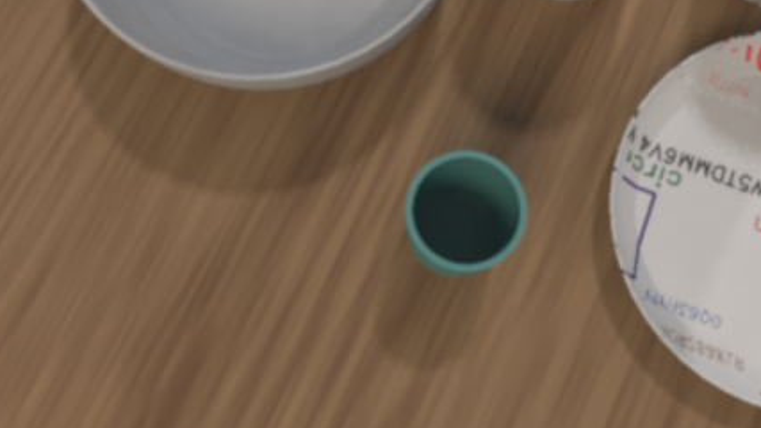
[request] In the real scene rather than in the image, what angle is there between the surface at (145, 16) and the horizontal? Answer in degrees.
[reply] approximately 51 degrees
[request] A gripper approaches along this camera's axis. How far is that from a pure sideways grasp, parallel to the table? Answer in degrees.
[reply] approximately 82 degrees
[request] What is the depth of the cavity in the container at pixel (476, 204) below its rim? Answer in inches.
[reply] approximately 2.1 inches
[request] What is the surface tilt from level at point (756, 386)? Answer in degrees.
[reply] approximately 44 degrees
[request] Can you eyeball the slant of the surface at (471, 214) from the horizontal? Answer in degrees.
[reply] approximately 0 degrees
